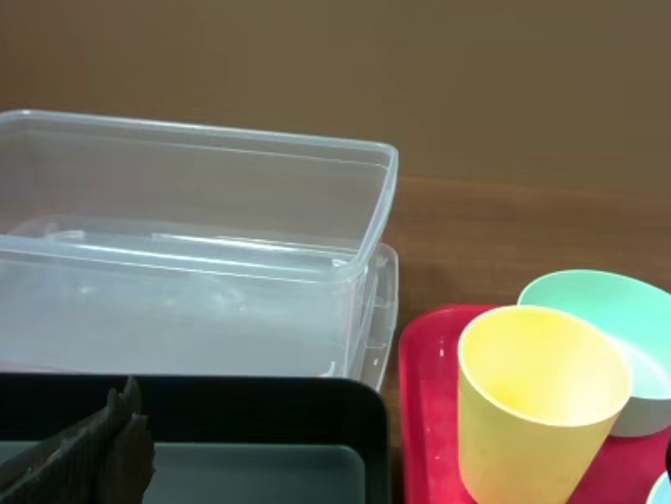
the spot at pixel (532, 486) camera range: 230 mm
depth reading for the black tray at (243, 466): 289 mm
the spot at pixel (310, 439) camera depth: 298 mm
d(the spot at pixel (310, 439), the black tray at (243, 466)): 36 mm
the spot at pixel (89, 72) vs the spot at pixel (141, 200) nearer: the spot at pixel (141, 200)
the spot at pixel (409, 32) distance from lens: 539 mm
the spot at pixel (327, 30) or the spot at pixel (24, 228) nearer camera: the spot at pixel (24, 228)
